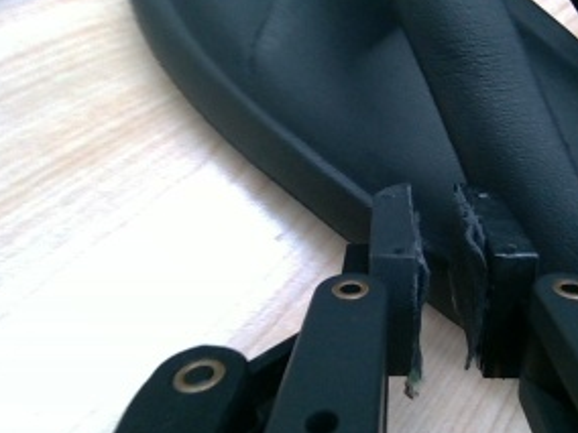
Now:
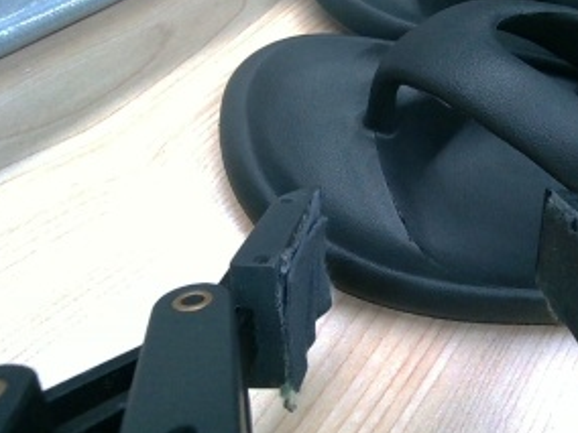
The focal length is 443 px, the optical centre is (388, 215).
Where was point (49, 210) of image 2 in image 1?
[60, 41]
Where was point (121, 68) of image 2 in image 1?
out of view
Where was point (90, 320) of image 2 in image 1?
[102, 153]
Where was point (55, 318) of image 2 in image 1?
[66, 147]
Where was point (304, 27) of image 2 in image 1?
out of view
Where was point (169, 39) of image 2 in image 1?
out of view
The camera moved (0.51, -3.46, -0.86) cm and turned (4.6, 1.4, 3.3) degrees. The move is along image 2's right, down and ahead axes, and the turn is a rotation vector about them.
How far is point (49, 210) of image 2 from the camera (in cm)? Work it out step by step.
Match in image 1: (60, 41)
Lens distortion: small
Corrected for the turn = (60, 41) rotated by (-4.6, -1.4, -3.3) degrees = (43, 97)
Disparity in y = 97 − 210 = -113 px
Pixels from centre = 97 − 215 = -118 px
Depth = (focal length × move down − pixels from centre × move ahead) ÷ disparity = (443 × (-3.46) − (-118) × (-0.86)) ÷ (-113) = (-1532.78 − 101.48) ÷ (-113) = -1634.26 ÷ (-113) = 14.5 cm
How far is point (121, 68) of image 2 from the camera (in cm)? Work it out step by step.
Match in image 1: out of view, so can't triangulate
Depth ≈ 17.0 cm
